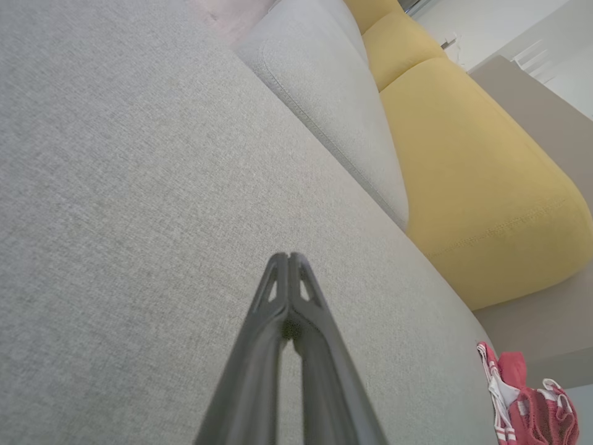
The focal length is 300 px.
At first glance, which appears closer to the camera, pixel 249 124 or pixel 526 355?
pixel 249 124

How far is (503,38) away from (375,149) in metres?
1.55

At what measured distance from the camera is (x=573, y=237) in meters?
0.66

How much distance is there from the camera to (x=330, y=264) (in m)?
0.28

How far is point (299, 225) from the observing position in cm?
27.3

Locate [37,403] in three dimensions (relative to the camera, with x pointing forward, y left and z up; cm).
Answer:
(10.5, 9.9, -7.0)

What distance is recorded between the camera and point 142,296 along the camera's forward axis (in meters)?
0.15

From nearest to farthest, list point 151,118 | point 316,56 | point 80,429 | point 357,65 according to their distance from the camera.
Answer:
point 80,429 < point 151,118 < point 316,56 < point 357,65

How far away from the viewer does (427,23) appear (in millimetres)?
2499

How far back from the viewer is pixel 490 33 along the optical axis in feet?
5.83

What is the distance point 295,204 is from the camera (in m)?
0.28

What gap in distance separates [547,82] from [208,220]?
214.2cm

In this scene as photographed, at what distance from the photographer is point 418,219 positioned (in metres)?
0.83

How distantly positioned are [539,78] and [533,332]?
5.148ft

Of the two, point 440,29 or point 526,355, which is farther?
point 440,29

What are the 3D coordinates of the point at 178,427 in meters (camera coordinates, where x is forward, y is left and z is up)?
(0.136, 0.056, -0.098)

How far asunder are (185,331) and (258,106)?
26.3cm

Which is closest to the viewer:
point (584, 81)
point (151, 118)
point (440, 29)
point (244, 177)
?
point (151, 118)

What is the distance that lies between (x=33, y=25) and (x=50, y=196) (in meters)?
0.12

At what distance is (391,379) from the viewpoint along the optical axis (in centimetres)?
26.9

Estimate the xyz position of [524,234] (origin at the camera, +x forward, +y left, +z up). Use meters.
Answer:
(0.667, -0.502, -0.027)

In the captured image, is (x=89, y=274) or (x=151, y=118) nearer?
(x=89, y=274)

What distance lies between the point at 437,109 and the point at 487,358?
89.7 centimetres
